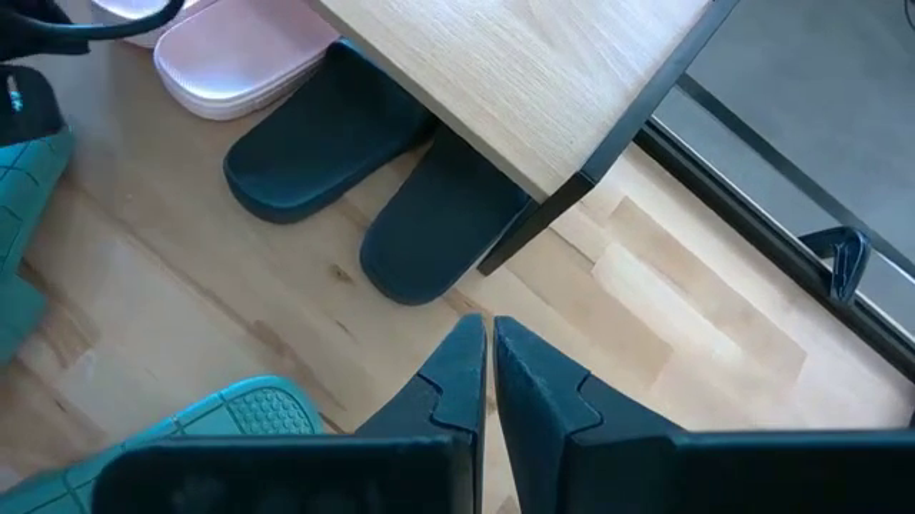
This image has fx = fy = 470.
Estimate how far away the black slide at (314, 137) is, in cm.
36.0
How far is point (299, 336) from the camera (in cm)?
33.0
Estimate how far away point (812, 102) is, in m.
1.836
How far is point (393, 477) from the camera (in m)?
0.034
